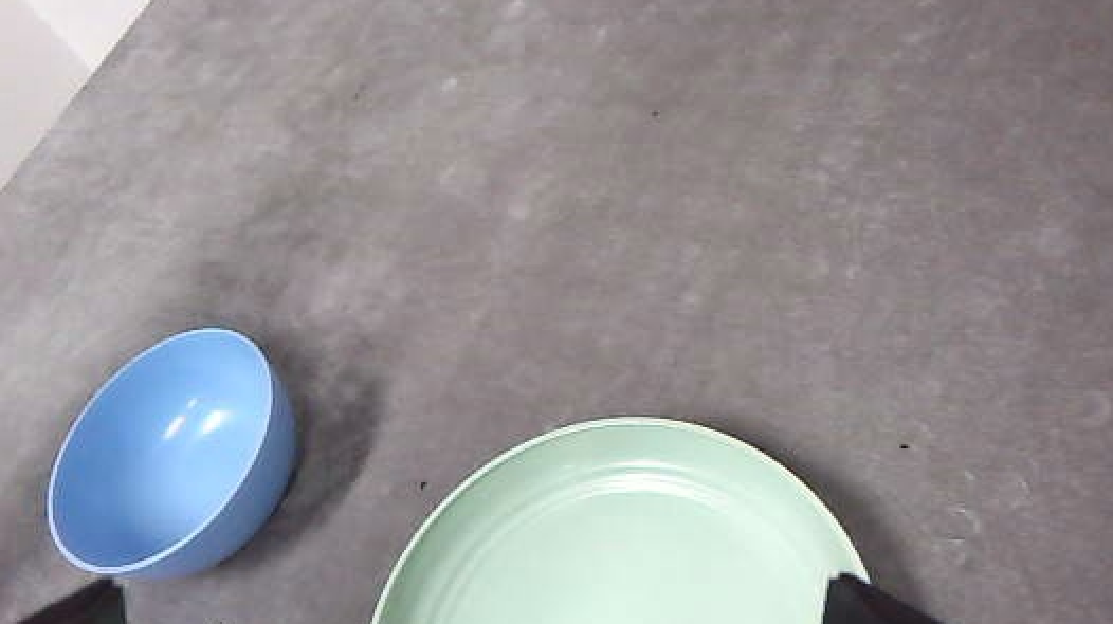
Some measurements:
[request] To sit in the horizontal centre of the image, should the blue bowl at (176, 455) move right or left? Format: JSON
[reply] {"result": "right"}
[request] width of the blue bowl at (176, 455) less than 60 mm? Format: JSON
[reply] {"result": false}
